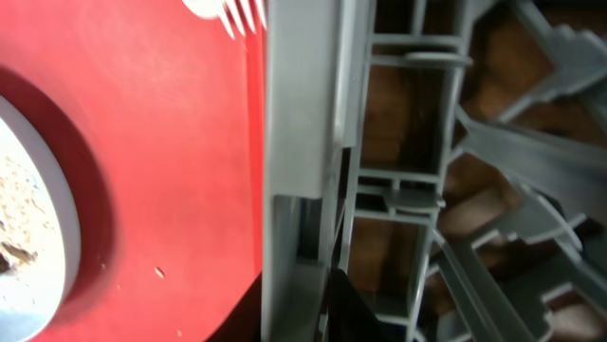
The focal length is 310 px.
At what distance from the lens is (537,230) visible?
0.415 ft

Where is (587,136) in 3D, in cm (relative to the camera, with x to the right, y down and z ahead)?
(11.5, -1.3, 12.2)

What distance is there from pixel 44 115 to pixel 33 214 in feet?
0.193

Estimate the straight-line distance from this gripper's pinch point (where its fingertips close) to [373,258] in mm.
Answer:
70

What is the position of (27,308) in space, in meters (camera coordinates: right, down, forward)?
(-0.182, 0.092, 0.204)

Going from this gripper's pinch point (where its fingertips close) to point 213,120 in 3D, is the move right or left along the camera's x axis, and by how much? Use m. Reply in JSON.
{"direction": "left", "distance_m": 0.042}

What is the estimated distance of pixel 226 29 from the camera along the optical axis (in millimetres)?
138

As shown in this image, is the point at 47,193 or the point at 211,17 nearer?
the point at 211,17

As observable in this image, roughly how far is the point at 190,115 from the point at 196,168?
27mm

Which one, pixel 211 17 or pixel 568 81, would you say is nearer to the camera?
pixel 568 81

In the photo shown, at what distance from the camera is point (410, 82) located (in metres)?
0.129

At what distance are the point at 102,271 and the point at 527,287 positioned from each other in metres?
0.232

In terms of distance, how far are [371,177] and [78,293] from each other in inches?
7.92

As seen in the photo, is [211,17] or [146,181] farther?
[146,181]

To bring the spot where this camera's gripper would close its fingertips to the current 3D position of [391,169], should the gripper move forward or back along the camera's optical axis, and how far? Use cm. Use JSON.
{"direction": "forward", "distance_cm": 4.3}

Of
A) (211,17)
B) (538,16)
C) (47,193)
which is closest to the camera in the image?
(538,16)

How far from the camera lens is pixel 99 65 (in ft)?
0.506

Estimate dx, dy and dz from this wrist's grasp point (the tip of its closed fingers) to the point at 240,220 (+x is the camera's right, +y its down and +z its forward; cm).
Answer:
(-3.2, -0.8, 6.8)

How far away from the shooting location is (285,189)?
5.6 cm

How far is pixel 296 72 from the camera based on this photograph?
0.165 ft

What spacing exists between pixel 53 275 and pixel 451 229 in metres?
0.234

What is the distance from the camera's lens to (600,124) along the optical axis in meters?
0.119

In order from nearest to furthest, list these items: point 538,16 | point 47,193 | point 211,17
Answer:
point 538,16 < point 211,17 < point 47,193

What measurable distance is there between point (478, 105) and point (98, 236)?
0.700ft

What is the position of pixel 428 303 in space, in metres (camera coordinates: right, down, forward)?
(0.064, 0.067, 0.154)

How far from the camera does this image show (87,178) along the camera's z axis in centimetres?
17.3

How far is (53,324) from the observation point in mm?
210
